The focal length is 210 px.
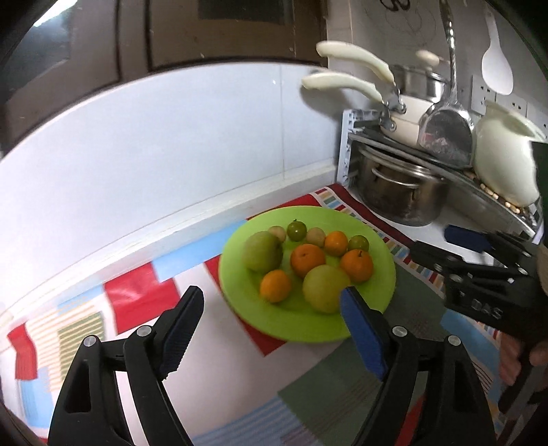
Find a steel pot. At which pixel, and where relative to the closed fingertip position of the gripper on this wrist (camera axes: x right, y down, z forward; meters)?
(400, 191), offset (0.211, -0.101, 0.161)

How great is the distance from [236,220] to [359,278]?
0.20 m

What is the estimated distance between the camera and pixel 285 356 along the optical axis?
0.18m

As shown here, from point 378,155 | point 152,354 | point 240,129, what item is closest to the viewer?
point 152,354

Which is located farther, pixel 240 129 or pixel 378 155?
pixel 378 155

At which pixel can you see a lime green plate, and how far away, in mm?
(376,294), 209 mm

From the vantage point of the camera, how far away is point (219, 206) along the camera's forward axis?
30.3cm

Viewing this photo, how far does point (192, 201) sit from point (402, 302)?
12.13 inches

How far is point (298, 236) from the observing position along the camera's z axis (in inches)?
11.21

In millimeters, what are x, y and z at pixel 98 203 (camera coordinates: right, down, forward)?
(-214, -35, 193)

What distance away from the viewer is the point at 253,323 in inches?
7.50

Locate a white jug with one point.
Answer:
(503, 161)

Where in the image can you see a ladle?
(445, 130)

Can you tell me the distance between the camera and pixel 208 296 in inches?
9.33

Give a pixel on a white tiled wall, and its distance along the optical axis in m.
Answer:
(171, 137), 0.214 m

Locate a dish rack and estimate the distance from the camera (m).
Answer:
(346, 144), 0.347 m

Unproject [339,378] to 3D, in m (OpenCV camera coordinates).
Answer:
(0.063, 0.136, 0.156)

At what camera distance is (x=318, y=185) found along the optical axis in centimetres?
38.9

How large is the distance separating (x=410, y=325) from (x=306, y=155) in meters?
0.32

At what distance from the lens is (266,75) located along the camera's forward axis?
9.29 inches

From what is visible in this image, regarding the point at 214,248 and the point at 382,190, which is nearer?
the point at 214,248

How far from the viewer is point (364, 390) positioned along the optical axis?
0.463ft

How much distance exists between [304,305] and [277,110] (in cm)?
27.1
